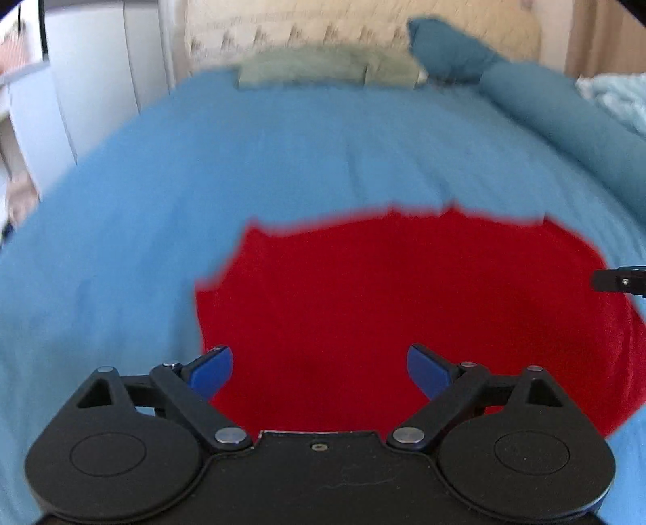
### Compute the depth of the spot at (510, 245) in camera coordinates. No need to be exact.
The camera is 28 cm from the spot at (510, 245).

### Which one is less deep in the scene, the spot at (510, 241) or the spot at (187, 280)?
The closer one is the spot at (187, 280).

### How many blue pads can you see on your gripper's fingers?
There are two blue pads on the gripper's fingers.

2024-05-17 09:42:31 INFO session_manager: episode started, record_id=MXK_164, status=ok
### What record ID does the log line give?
MXK_164

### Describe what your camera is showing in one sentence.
A black gripper is in front of a bed with blue bedding, where a red cloth is spread out and pillows lie towards the headboard.

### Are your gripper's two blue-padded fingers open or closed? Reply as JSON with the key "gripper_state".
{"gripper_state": "open"}

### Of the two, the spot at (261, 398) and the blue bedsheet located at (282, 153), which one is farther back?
The farther one is the blue bedsheet located at (282, 153).

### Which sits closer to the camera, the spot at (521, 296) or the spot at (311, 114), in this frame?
The spot at (521, 296) sits closer.

